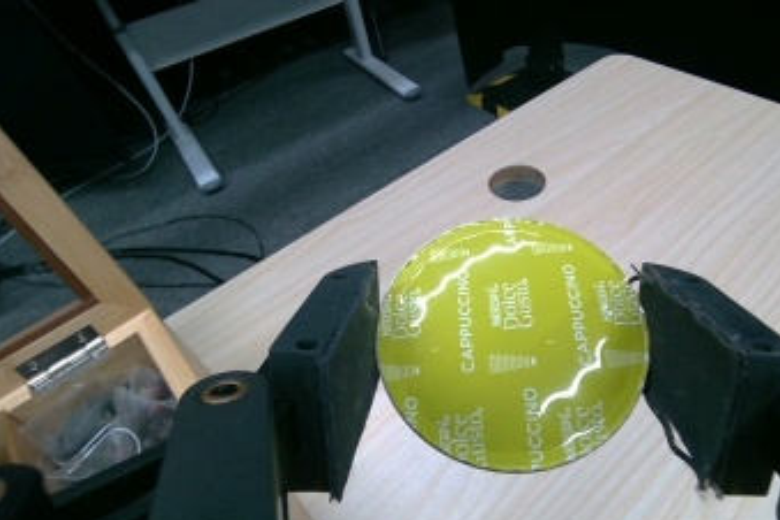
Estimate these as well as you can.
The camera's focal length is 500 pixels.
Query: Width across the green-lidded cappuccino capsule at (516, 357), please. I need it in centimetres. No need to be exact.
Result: about 4 cm
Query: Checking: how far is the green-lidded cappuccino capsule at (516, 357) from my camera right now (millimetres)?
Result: about 81 mm
